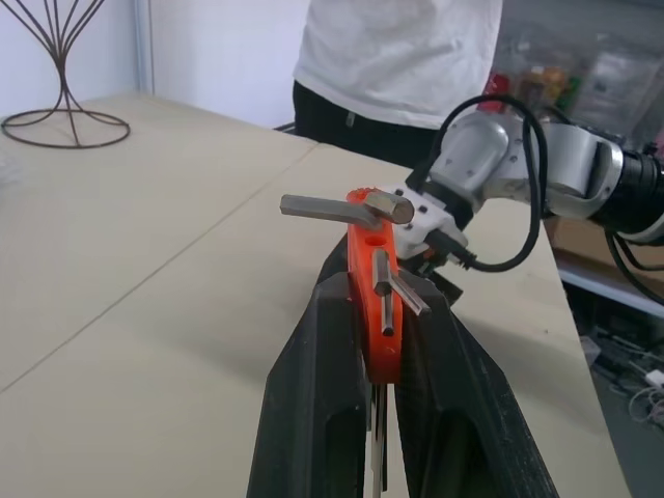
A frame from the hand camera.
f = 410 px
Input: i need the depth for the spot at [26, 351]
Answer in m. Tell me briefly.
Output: Somewhere near 0.273 metres.
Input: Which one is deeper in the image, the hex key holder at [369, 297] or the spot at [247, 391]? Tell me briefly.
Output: The spot at [247, 391], it's more distant.
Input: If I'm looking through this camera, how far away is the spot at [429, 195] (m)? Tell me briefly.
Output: I'd say 0.306 metres.
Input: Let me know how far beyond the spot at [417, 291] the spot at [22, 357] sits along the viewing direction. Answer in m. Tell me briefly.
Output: Roughly 0.190 metres farther from the camera.
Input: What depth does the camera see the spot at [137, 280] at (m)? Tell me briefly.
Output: Depth: 0.352 metres.
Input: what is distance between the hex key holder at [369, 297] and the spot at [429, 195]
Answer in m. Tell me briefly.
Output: Somewhere around 0.243 metres.
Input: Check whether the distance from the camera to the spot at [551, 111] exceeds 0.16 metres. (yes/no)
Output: yes
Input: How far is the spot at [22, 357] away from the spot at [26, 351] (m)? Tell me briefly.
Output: Around 0.006 metres, point to point.
